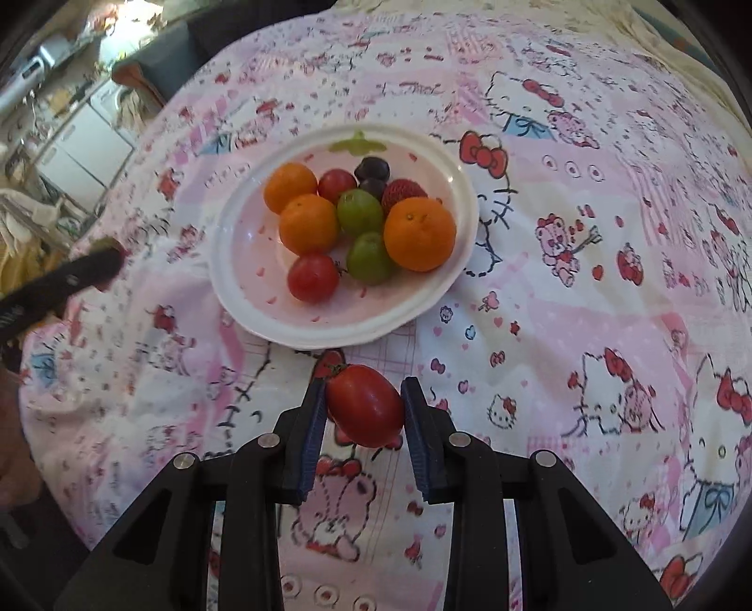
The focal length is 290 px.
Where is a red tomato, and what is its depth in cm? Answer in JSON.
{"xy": [364, 403], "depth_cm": 10.9}
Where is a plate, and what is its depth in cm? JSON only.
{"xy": [249, 262], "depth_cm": 21.4}
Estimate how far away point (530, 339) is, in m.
0.141
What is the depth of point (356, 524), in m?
0.127
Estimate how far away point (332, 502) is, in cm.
13.5
